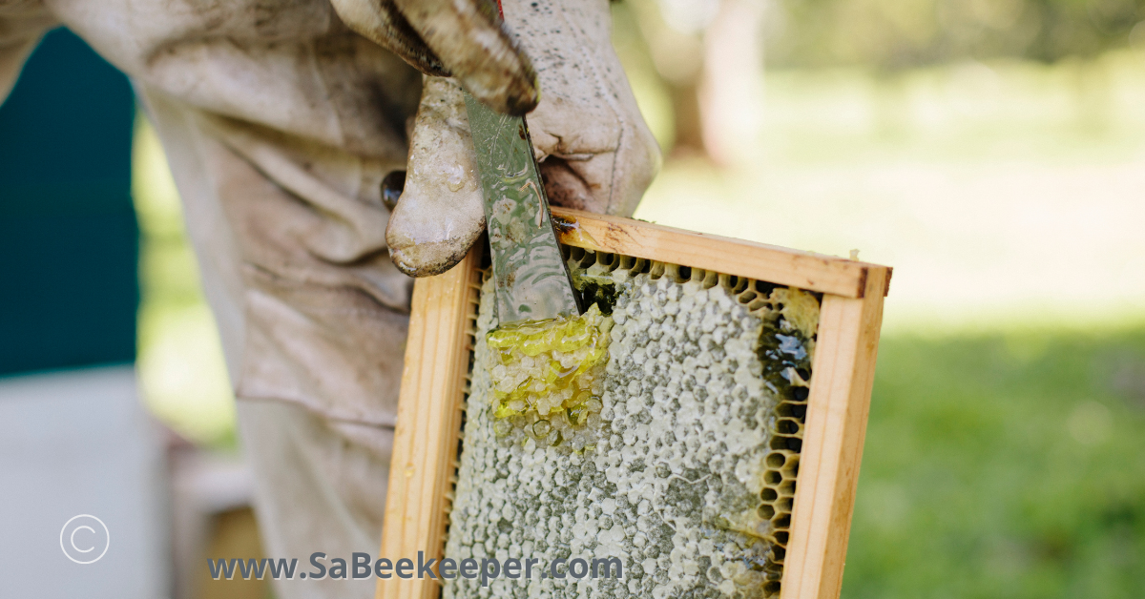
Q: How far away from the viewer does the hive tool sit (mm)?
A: ~369 millimetres
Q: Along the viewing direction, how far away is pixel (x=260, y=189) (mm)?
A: ~473 millimetres
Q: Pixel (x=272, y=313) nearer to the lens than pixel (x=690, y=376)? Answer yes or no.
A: No
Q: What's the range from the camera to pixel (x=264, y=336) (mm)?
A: ~474 millimetres
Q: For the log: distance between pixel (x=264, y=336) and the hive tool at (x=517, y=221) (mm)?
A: ~173 millimetres
